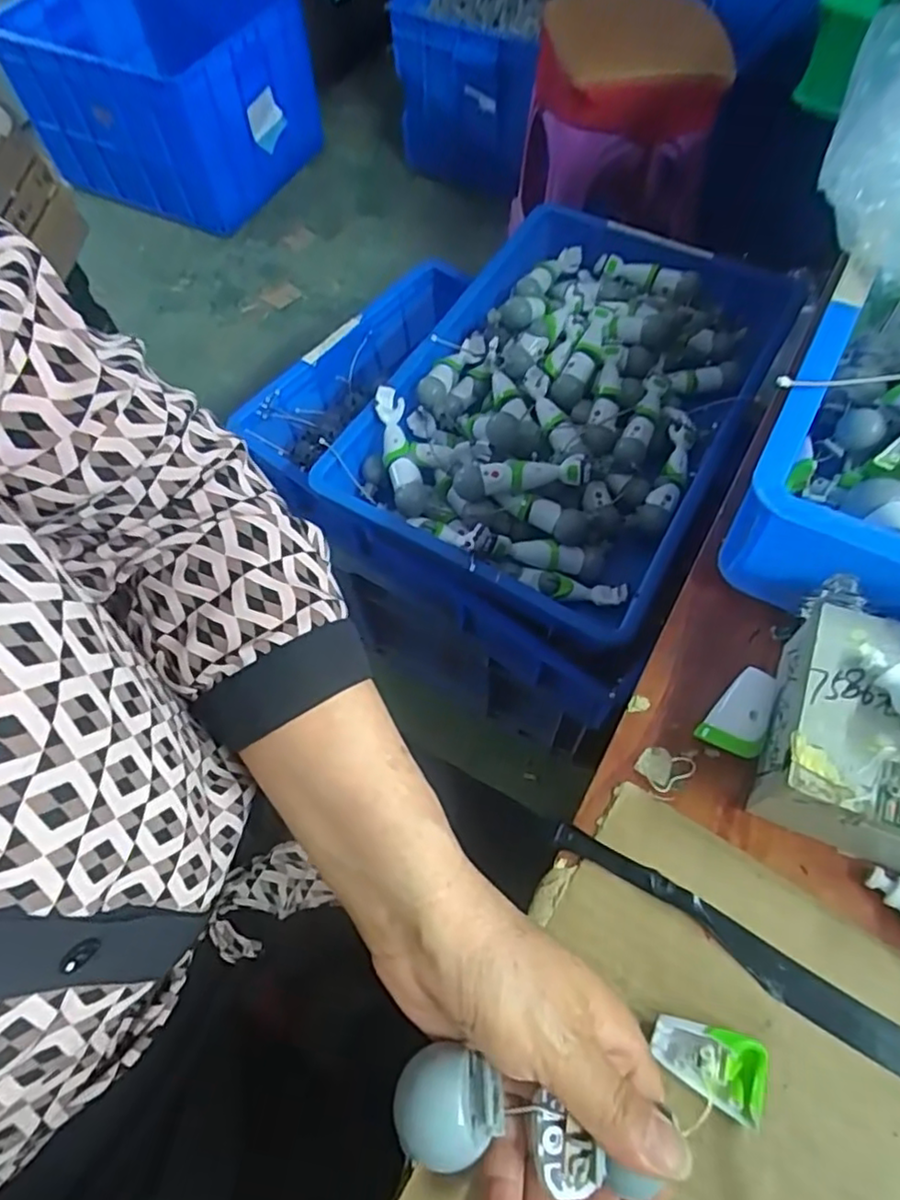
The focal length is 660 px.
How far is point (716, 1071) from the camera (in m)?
0.25
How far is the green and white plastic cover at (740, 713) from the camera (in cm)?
32.5
